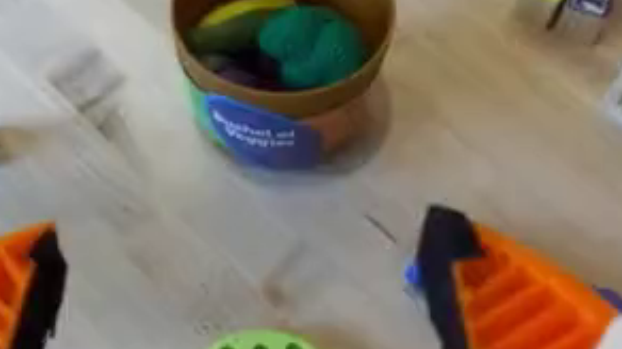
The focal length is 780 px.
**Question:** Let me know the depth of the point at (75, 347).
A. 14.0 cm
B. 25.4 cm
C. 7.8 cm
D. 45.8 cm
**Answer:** D. 45.8 cm

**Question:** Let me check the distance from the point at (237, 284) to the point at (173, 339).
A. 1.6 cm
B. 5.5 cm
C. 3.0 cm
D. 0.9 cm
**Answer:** B. 5.5 cm

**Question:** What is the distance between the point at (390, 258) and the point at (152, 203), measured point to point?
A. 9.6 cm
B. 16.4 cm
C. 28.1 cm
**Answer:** B. 16.4 cm

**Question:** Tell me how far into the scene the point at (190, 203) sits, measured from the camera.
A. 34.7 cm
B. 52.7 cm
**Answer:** B. 52.7 cm

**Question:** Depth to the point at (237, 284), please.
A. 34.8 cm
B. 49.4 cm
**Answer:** B. 49.4 cm

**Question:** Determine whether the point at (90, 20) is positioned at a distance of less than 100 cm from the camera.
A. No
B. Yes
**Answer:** B. Yes

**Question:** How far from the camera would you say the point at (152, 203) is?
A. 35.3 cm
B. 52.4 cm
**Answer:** B. 52.4 cm

